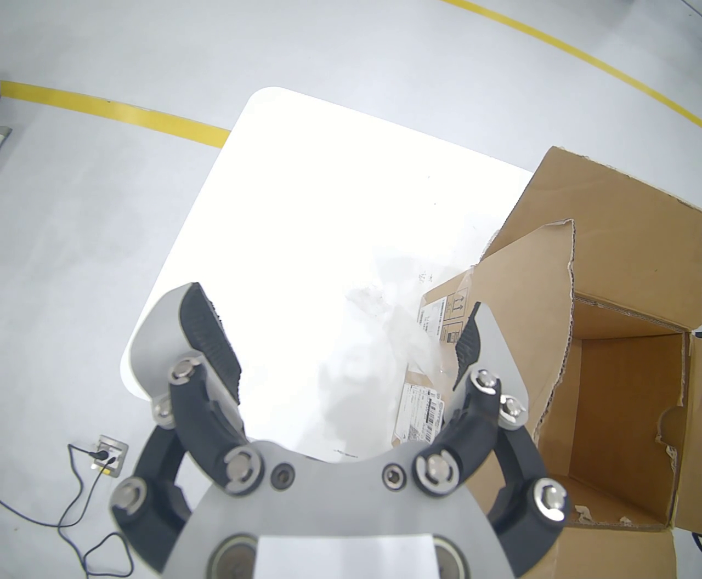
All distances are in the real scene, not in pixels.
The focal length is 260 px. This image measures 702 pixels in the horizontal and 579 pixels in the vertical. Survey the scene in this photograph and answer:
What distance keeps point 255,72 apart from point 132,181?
78.1 centimetres

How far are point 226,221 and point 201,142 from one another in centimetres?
99.8

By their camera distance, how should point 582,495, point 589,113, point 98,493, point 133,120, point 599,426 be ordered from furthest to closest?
point 589,113, point 133,120, point 98,493, point 599,426, point 582,495

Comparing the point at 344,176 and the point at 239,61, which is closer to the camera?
the point at 344,176

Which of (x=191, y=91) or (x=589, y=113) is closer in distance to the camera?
(x=191, y=91)

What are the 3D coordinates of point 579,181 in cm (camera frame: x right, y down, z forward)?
(20.6, -9.5, 21.3)

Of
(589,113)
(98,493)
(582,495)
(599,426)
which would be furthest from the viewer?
(589,113)

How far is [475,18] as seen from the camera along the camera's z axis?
1446 mm

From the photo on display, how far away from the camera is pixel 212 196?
0.437m

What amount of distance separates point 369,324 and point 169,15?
2.013 metres

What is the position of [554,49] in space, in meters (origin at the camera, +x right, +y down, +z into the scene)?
(1.342, -1.526, 1.466)

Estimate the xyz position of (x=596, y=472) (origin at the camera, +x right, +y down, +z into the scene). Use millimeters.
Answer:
(370, 262, 342)

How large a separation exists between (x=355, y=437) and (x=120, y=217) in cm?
125.6

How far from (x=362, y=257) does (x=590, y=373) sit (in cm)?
42.0

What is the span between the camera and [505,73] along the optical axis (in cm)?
137.8

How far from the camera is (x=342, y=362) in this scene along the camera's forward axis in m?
0.402

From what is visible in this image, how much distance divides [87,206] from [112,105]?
52.9 centimetres

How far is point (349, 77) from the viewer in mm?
1269

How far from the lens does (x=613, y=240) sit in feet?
0.779

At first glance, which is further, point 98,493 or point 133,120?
point 133,120

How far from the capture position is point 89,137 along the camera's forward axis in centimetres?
109.3

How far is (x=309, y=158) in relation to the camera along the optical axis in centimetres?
46.6

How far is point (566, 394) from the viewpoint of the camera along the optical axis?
16.25 inches
